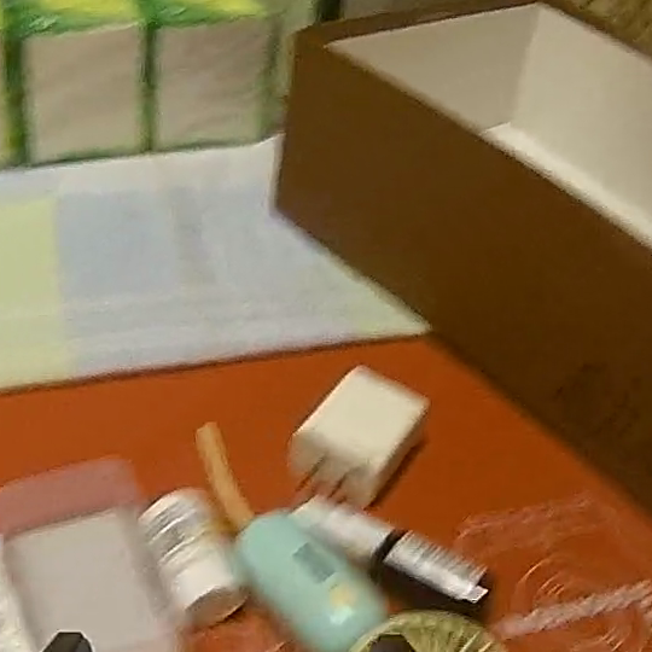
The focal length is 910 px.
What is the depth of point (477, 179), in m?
0.392
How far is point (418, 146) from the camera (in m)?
0.412
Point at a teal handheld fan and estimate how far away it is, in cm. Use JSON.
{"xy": [312, 587], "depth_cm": 32.0}
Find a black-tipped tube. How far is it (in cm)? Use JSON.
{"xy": [409, 556], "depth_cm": 34.1}
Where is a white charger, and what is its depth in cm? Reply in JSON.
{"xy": [357, 431], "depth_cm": 38.1}
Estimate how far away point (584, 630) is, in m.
0.350
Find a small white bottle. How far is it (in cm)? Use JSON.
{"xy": [187, 556], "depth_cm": 33.1}
